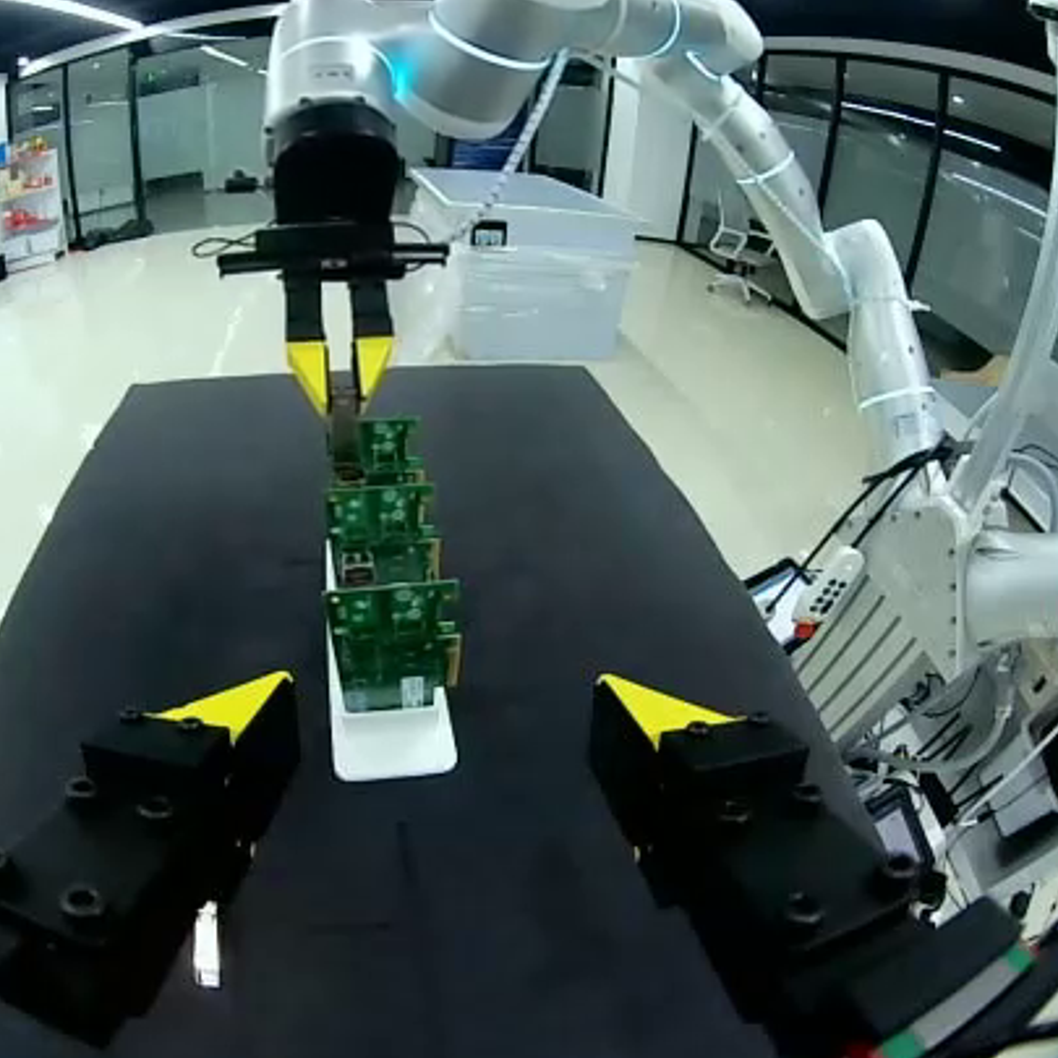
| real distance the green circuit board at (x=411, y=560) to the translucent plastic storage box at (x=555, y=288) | 2368 mm |
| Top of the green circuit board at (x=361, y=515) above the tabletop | 148 mm |
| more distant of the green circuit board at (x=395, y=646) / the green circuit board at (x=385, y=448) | The green circuit board at (x=385, y=448) |
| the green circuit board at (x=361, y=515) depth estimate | 324 mm |
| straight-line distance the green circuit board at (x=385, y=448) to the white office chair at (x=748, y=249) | 5201 mm |
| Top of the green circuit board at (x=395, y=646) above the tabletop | 141 mm |
